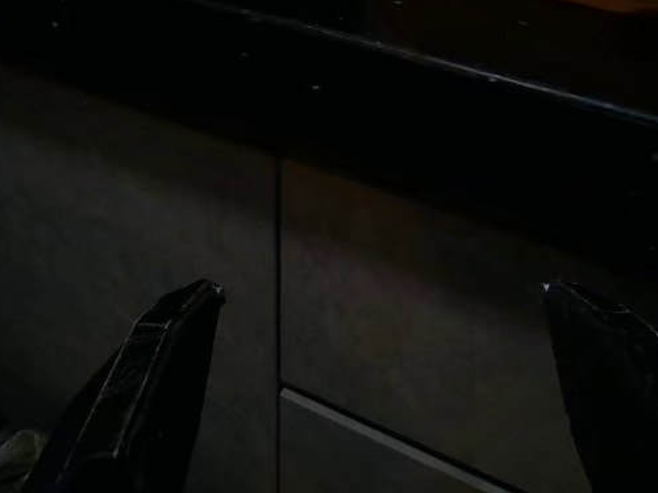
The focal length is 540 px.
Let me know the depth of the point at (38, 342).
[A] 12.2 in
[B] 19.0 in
B

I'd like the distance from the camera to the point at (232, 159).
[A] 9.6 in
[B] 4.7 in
A

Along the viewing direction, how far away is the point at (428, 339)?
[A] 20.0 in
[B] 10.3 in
B

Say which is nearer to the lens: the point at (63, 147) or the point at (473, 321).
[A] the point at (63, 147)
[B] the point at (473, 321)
B

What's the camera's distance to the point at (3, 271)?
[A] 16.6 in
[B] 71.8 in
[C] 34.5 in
A

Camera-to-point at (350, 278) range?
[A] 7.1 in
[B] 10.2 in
B

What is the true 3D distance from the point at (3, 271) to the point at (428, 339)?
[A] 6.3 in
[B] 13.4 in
B

